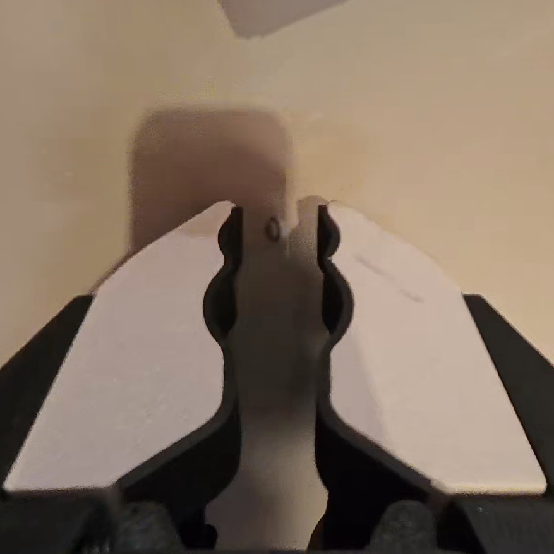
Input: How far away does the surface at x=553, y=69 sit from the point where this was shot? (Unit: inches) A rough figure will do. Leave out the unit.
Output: 6
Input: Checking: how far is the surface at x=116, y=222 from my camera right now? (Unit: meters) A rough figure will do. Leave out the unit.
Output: 0.16
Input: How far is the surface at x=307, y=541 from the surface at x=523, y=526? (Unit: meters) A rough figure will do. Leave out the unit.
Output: 0.11
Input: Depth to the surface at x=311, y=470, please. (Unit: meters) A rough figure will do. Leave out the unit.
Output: 0.16
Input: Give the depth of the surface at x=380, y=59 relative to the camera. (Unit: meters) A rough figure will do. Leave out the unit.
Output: 0.16
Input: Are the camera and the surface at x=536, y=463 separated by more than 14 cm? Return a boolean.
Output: false
